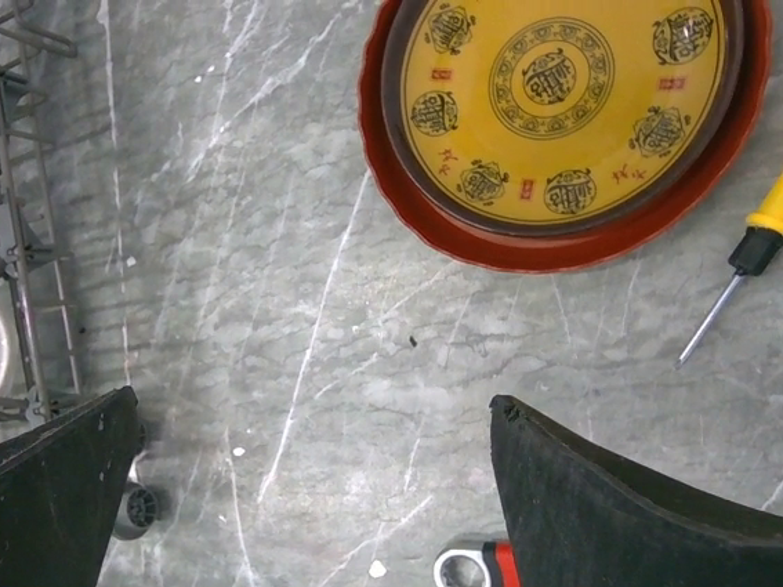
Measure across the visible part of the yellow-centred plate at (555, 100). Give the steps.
Actual size ≈ 14.5 cm
Edges: (385, 118), (721, 118)
Apparent size = 721 - 385 = 336 px
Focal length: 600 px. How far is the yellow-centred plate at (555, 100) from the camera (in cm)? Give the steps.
Depth = focal length · actual size / apparent size = 600 · 14.5 / 336 = 25.9 cm
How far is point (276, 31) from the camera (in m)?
0.34
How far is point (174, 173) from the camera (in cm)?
37.3
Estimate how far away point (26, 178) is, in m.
0.43
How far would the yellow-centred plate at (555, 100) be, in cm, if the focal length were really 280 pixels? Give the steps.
Depth = focal length · actual size / apparent size = 280 · 14.5 / 336 = 12.1 cm
